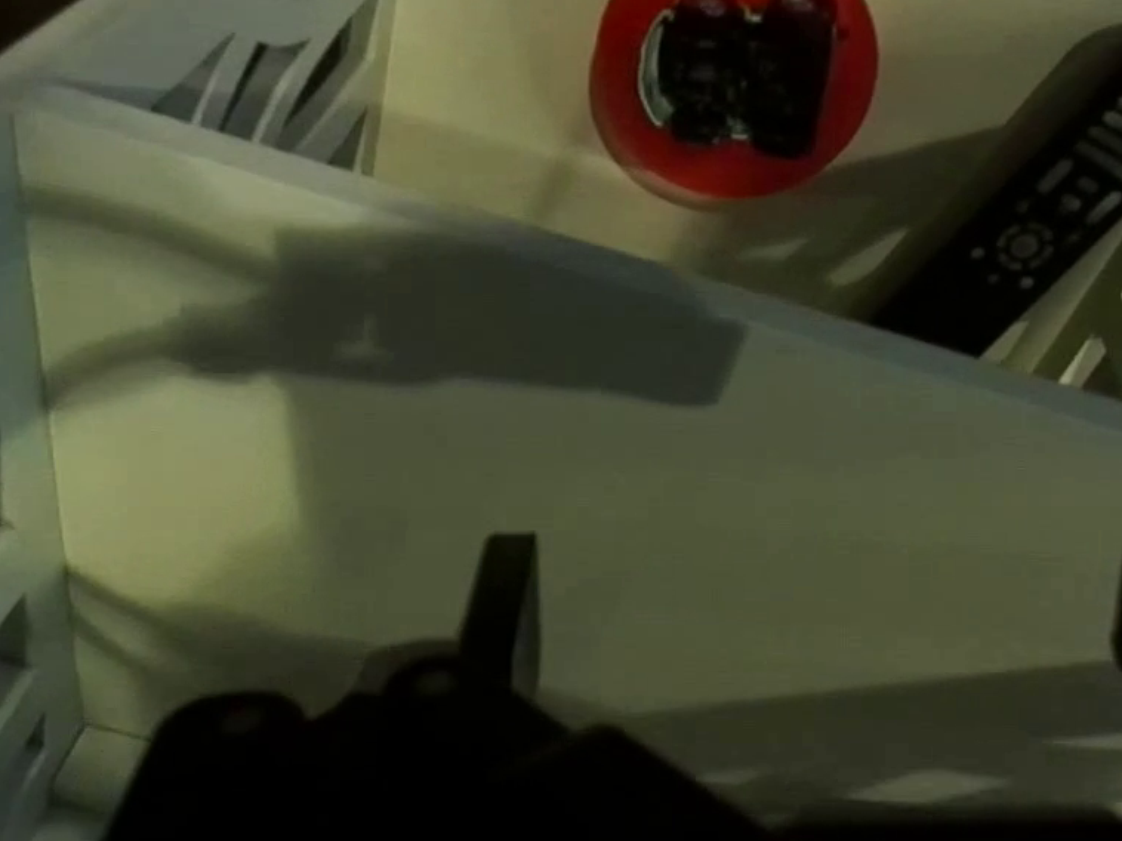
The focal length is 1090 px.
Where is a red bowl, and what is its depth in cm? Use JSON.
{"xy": [736, 165], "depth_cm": 49.2}
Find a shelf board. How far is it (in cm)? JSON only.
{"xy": [712, 481], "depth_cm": 25.2}
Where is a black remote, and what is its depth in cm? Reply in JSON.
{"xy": [1038, 209], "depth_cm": 50.7}
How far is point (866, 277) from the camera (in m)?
0.564
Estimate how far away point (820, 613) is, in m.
0.276
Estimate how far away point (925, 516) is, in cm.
25.1
